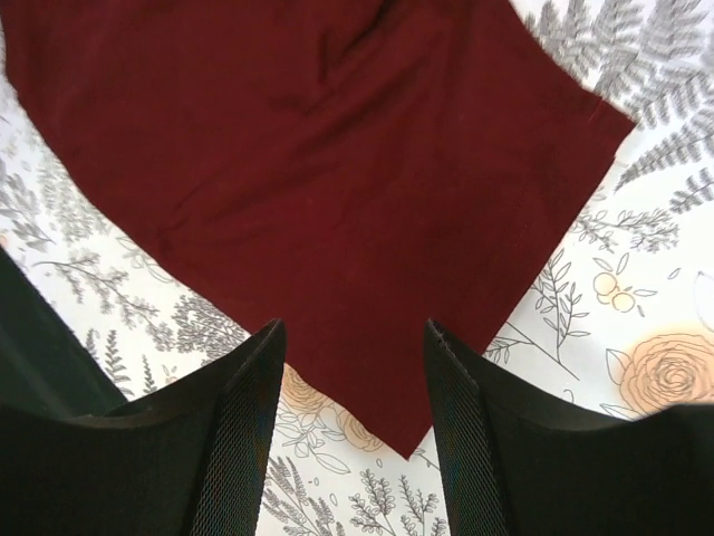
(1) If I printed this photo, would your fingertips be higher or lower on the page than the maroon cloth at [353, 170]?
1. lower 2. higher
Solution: 1
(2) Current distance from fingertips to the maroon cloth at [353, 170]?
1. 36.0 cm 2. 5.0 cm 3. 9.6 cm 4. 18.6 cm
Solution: 3
